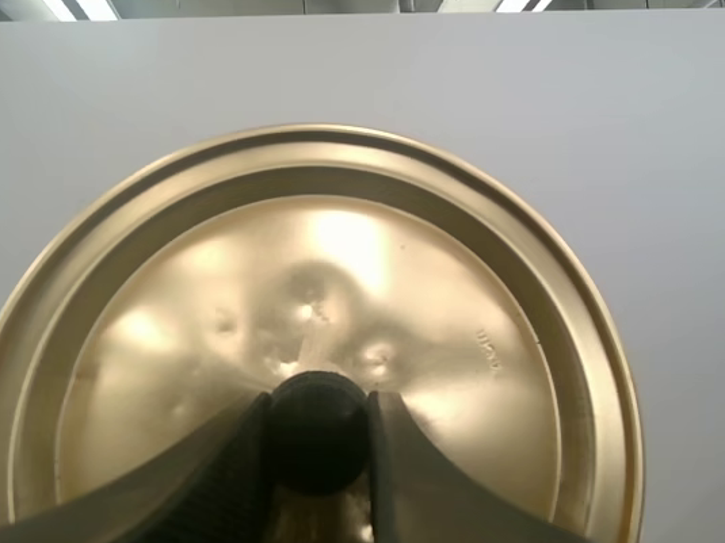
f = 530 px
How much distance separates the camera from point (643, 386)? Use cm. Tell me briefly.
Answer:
43.8 centimeters, roughly.
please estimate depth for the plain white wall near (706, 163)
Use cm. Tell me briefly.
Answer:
It's 44.6 centimeters away.
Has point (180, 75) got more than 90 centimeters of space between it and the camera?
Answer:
Nope
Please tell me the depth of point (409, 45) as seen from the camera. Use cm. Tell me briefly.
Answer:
Looks like 42.1 centimeters.
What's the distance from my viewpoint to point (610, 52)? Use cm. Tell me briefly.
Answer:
I'd say 43.8 centimeters.
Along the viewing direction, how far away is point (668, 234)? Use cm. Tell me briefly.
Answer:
That's 44.2 centimeters.
